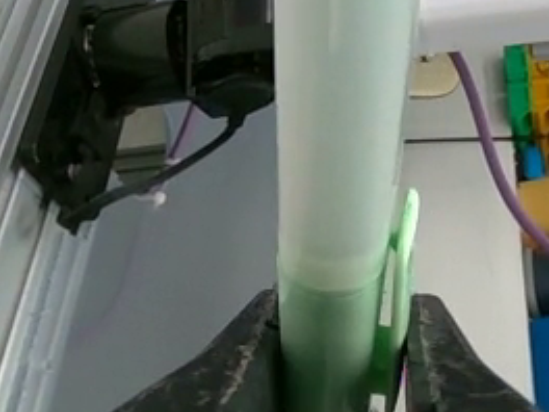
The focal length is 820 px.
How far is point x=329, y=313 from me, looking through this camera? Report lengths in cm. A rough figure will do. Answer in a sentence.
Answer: Point x=329, y=313 appears at a camera distance of 12 cm.
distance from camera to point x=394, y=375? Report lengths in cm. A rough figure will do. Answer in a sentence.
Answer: The distance from the camera to point x=394, y=375 is 13 cm.
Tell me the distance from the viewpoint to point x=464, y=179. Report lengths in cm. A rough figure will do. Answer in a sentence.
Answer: The distance between the lens and point x=464, y=179 is 268 cm.
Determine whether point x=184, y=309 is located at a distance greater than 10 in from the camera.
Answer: yep
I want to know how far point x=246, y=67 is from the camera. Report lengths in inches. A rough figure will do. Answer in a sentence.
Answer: Along the camera's viewing axis, point x=246, y=67 is 18 in out.
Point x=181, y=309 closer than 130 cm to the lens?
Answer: yep
